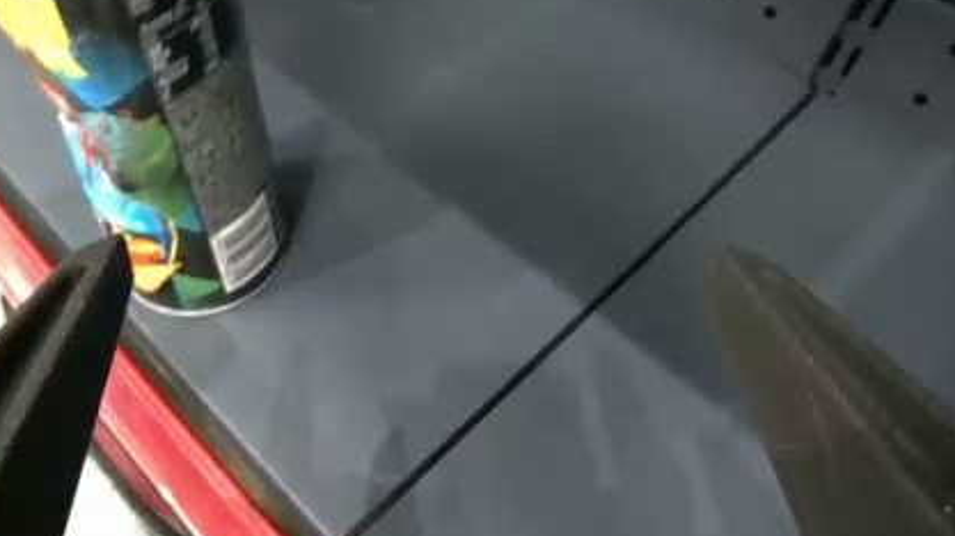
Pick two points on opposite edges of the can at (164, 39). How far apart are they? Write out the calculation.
True span ≈ 5.3 cm
Edge pixels: (51, 101), (234, 2)
Apparent span = √((234 − 51)² + (101 − 2)²) = 208 px
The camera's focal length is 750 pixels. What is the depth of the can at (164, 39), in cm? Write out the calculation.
Depth = focal length × true span / apparent span = 750 × 5.3 / 208 = 19.1 cm
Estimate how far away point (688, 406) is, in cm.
24.8
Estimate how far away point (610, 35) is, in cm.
35.0
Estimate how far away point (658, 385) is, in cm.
25.2
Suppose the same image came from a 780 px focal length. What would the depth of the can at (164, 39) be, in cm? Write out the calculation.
Depth = focal length × true span / apparent span = 780 × 5.3 / 208 = 19.9 cm
